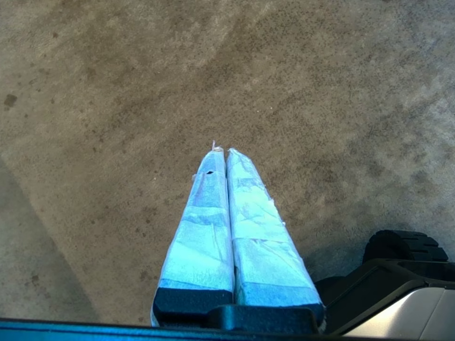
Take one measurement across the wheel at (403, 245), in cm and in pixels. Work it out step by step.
Actual span ≈ 11.3 cm
Endpoints: (366, 247), (438, 245)
Span in pixels = sqrt((438 - 366)^2 + (247 - 245)^2) = 72 px
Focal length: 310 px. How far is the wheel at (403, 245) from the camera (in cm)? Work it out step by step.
Distance from the camera = focal length * actual span / span in pixels = 310 * 11.3 / 72 = 48.7 cm
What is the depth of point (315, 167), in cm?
54.6
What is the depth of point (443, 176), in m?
0.546
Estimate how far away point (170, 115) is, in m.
0.539
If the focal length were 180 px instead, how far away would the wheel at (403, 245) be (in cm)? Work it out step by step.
Distance from the camera = focal length * actual span / span in pixels = 180 * 11.3 / 72 = 28.3 cm
